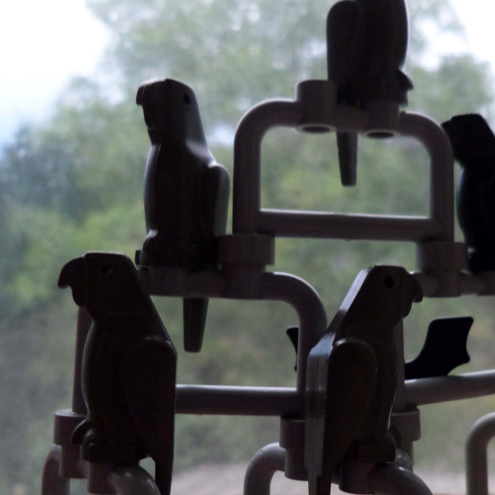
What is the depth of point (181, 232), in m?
0.070
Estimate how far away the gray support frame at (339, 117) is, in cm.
8.0
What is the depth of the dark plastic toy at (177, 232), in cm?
7.4
